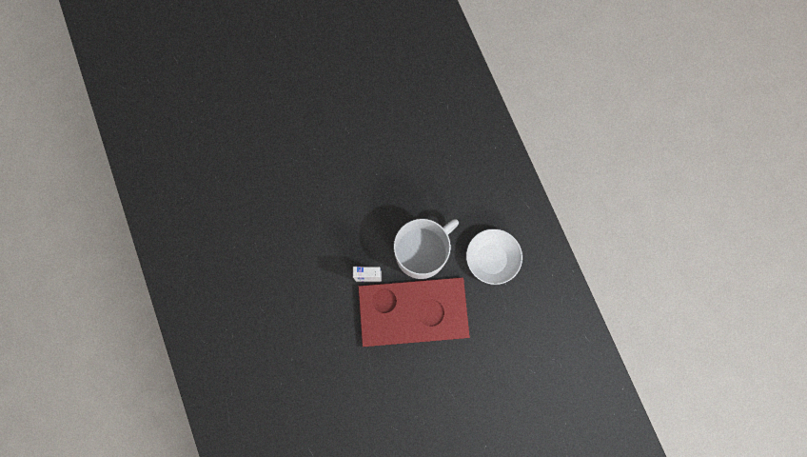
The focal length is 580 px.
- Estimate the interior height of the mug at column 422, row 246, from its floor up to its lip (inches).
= 2.4
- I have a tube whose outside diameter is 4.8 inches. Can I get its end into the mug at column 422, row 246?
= no
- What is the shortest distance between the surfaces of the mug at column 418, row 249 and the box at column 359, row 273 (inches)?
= 1.1
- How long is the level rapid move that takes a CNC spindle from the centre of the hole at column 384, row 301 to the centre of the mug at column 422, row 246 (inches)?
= 3.8
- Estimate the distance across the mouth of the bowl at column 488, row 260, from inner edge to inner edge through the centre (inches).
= 3.3
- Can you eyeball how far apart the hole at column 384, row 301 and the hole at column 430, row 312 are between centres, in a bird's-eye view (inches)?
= 3.0
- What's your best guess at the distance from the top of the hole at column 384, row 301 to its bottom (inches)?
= 0.3
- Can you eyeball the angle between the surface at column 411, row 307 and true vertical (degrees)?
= 90
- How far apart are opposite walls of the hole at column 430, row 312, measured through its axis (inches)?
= 1.7
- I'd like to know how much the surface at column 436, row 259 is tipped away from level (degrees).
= 0
